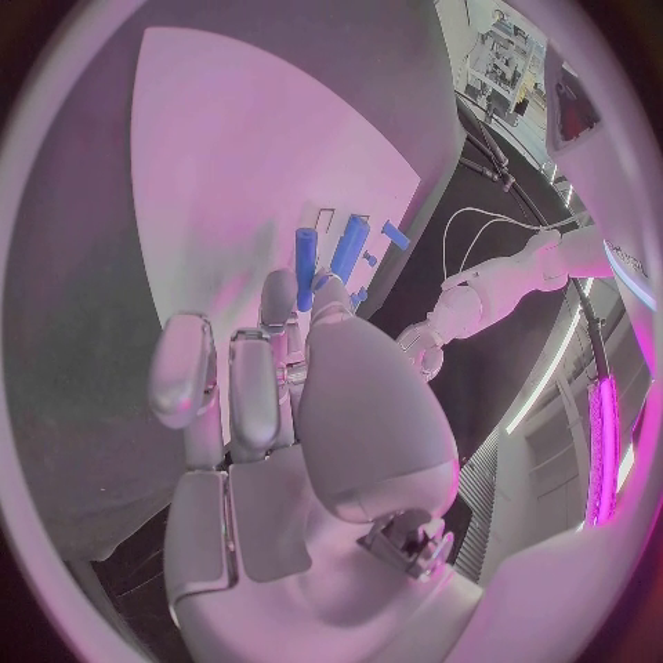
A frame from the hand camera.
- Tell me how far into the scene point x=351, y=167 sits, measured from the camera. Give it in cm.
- approximately 14.1 centimeters
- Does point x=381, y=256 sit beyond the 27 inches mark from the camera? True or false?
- false
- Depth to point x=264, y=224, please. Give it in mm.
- approximately 112 millimeters
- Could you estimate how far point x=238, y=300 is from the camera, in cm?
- approximately 13.2 centimeters
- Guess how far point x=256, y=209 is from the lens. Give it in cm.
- approximately 10.0 centimeters
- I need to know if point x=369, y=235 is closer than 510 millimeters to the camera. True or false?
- true
